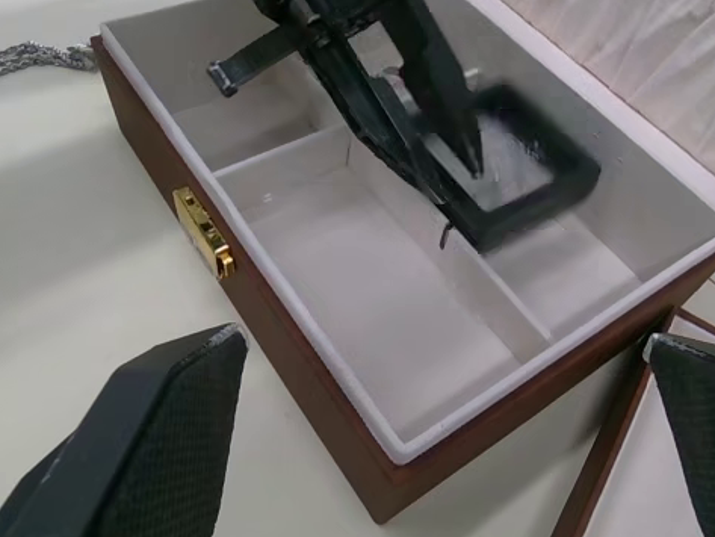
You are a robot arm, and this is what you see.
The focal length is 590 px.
distance from camera to point [499, 263] (inches)? Answer in JSON.
Answer: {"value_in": 10.4}
How far is point [410, 504] located from point [637, 238] (inches)? Answer in JSON.
Answer: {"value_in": 6.1}
checking depth order, point [70, 41] or point [342, 43] nearer the camera? Answer in JSON.
Answer: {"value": "point [342, 43]"}
For point [410, 504] and point [637, 238], which is farther from the camera? Answer in JSON.
Answer: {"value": "point [637, 238]"}
How far away from the viewer does point [458, 531] sit (inches)? Answer in JSON.
Answer: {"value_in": 8.0}
Depth of point [653, 312] from the viewer (inches)? Answer in JSON.
Answer: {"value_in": 8.7}
